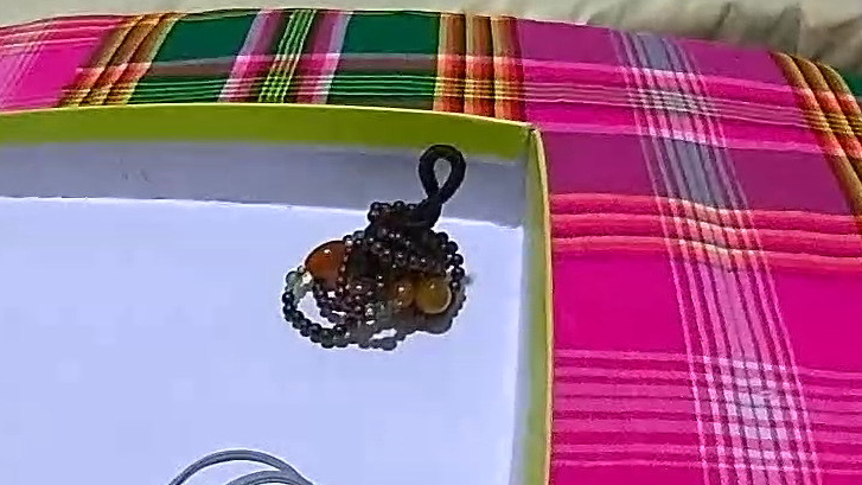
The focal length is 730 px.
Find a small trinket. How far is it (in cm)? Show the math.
Pixel: (396, 274)
Edge pixels: (365, 226), (445, 317)
Apparent span = sqrt((445 - 365)^2 + (317 - 226)^2) = 121 px
Actual span: about 2.8 cm
Distance from the camera = focal length * actual span / apparent span = 730 * 2.8 / 121 = 16.9 cm
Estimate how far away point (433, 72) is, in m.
0.24
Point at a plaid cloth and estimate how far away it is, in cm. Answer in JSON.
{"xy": [831, 370], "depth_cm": 15.6}
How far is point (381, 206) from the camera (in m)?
0.17
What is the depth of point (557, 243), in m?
0.19
